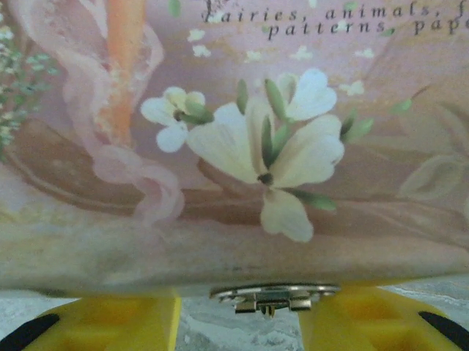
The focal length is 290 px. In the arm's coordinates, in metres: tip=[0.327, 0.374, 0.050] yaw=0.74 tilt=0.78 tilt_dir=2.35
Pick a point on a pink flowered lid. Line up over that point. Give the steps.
Pink flowered lid: pixel (193, 142)
Where the gripper would land: (238, 283)
Gap right in the image ≈ -0.007 m
Gap up in the image ≈ 0.029 m
Image right, in the arm's axes = (cos(yaw), sin(yaw)) = (cos(0.74), sin(0.74)) = (0.738, 0.674)
Image up, in the arm's axes = (-sin(yaw), cos(yaw)) = (-0.674, 0.738)
Move = gap right × image right + gap up × image up = -0.007 × (0.738, 0.674) + 0.029 × (-0.674, 0.738) = (-0.025, 0.017) m
New position = tip + move = (0.327, 0.374) + (-0.025, 0.017) = (0.302, 0.391) m
Distance to move = √((-0.025)² + 0.017²) = 0.030 m
Lined up already (within 0.02 m)? 0.030 ≥ 0.02, so no
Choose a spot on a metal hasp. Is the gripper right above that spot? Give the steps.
Metal hasp: pixel (266, 299)
Where the gripper would land: (238, 283)
Gap right in the image ≈ 0.007 m
Gap up in the image ≈ -0.003 m
Image right, in the arm's axes = (cos(yaw), sin(yaw)) = (cos(0.74), sin(0.74)) = (0.738, 0.674)
Image up, in the arm's axes = (-sin(yaw), cos(yaw)) = (-0.674, 0.738)
Move = gap right × image right + gap up × image up = 0.007 × (0.738, 0.674) + (-0.003) × (-0.674, 0.738) = (0.007, 0.003) m
New position = tip + move = (0.327, 0.374) + (0.007, 0.003) = (0.334, 0.377) m
Distance to move = √(0.007² + 0.003²) = 0.008 m
Lined up (within 0.02 m)? 0.008 < 0.02, so yes
